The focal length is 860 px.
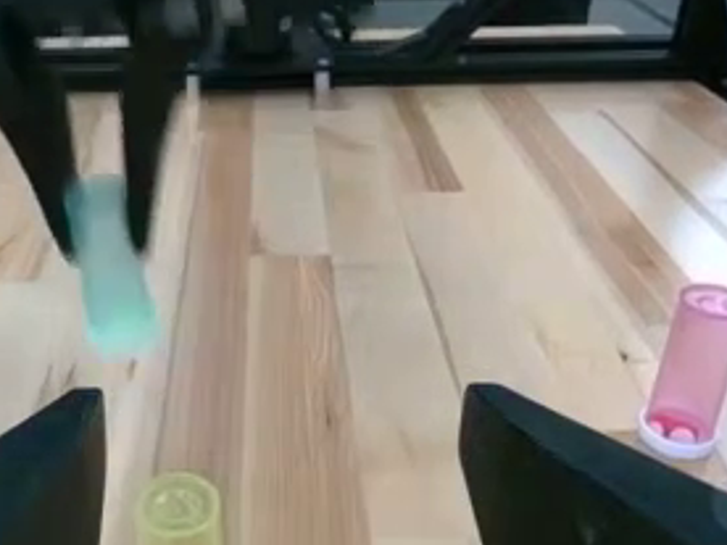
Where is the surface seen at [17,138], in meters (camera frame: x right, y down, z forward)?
(-0.113, -0.044, 0.265)

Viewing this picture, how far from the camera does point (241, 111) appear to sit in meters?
0.68

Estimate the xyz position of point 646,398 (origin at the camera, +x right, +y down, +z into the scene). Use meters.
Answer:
(0.115, 0.053, 0.380)

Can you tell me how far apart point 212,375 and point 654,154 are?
39.5 cm

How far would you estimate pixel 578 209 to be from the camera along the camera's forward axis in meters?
0.54

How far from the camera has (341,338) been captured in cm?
40.4

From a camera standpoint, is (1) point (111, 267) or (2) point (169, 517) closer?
(2) point (169, 517)

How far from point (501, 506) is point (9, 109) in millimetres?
219

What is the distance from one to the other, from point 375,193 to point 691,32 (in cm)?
37.5

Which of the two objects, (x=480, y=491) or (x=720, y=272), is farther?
(x=720, y=272)

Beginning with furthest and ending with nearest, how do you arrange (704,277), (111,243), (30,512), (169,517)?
(704,277)
(111,243)
(169,517)
(30,512)

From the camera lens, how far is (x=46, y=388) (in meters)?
0.35

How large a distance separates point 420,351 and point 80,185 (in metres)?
0.18

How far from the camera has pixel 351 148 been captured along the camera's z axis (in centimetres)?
62.1

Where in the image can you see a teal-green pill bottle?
(111, 280)

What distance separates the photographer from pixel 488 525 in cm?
10.1

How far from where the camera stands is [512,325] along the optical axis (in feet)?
1.39

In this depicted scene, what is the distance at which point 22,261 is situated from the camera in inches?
17.68
